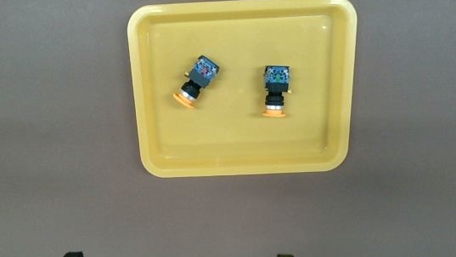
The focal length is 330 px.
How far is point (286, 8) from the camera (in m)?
0.48
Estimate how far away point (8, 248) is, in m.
0.62
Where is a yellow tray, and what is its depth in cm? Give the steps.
Pixel: (219, 137)
Opposite edges: (134, 92), (351, 82)
Apparent size = sqrt((351 - 134)^2 + (92 - 82)^2) = 217 px
Actual size: about 33.3 cm
Distance from the camera = focal length * actual size / apparent size = 330 * 33.3 / 217 = 50.6 cm
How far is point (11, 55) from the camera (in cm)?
52.2
